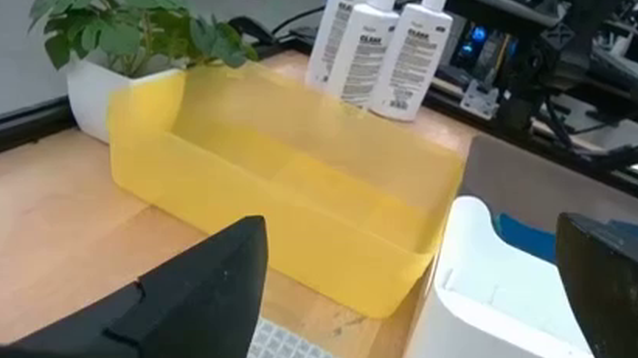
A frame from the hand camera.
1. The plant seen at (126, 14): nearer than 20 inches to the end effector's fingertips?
Yes.
